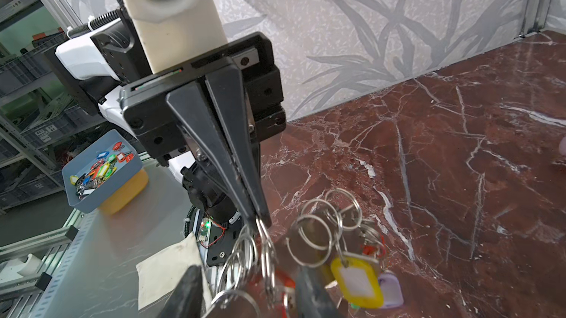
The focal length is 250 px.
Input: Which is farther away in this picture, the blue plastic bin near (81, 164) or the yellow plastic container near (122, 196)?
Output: blue plastic bin
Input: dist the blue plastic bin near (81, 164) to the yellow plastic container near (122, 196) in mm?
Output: 224
